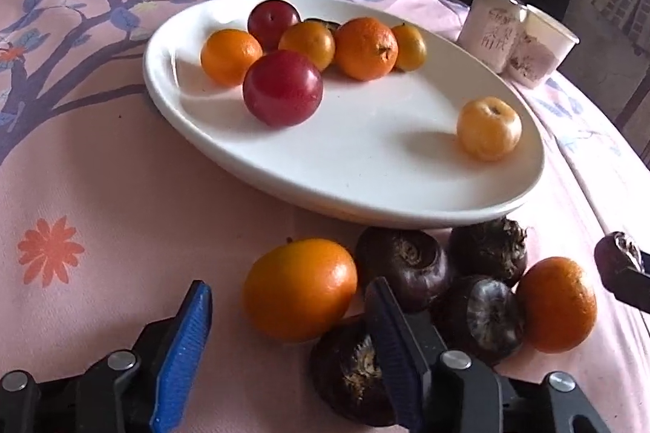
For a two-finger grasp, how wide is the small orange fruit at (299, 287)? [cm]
Something like 3.9 centimetres.
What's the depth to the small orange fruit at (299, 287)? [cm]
Depth: 11.3 centimetres.
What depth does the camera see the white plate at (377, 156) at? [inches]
Estimated at 7.7 inches.
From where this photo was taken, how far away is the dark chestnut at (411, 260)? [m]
0.143 metres or so.
